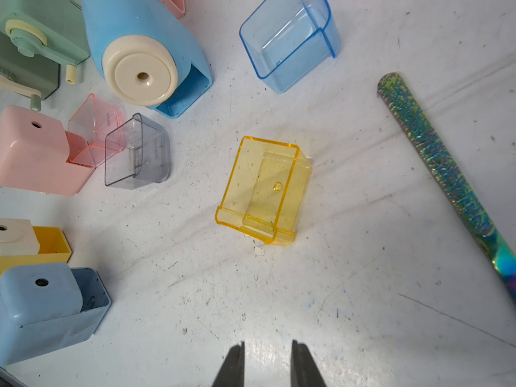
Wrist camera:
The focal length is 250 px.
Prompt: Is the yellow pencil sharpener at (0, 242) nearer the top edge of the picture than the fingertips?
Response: Yes

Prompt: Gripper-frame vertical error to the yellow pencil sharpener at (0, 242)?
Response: Down 4.4 centimetres

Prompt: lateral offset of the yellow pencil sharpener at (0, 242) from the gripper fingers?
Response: Left 26.5 centimetres

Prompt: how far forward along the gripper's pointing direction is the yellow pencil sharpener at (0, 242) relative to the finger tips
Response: 14.3 centimetres

